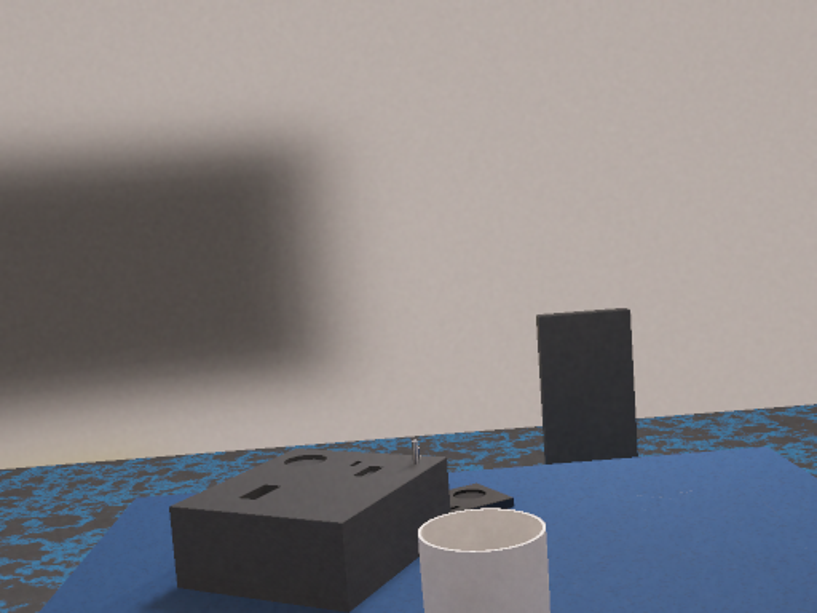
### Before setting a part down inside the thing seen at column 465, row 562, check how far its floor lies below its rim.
75 mm

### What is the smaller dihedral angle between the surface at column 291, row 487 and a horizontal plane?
0°

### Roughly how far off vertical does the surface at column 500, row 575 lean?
0°

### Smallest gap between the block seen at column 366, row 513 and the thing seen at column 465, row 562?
79 mm

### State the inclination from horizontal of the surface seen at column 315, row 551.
90°

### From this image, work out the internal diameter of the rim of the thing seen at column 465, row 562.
77 mm

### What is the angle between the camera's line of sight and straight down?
84°

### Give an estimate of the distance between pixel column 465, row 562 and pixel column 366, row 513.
157 mm

